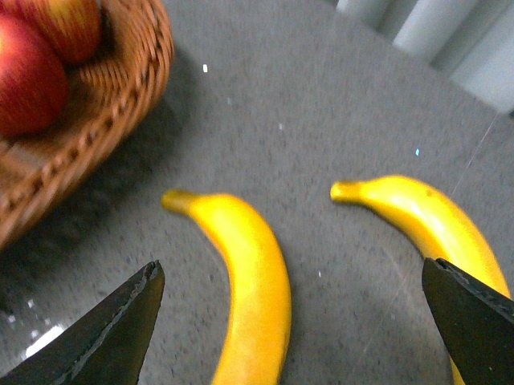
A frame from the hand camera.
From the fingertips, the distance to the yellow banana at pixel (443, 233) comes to 163 millimetres.
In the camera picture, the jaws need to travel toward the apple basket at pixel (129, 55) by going up.
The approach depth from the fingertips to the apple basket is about 188 millimetres.
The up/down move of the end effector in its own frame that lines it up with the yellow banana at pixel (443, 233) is 58 millimetres down.
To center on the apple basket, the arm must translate left.
